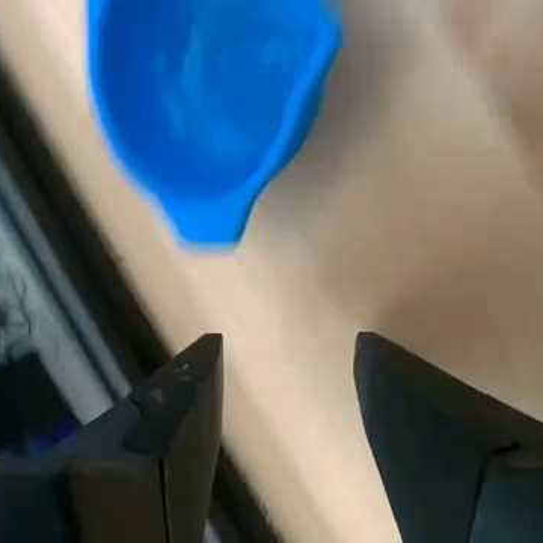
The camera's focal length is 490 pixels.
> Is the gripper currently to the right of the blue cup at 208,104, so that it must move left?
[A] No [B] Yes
B
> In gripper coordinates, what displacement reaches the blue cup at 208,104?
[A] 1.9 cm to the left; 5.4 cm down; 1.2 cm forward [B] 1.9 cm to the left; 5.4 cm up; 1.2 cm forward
B
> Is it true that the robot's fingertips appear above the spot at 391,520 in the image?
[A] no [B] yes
B
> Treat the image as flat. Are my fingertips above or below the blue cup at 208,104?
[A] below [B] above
A
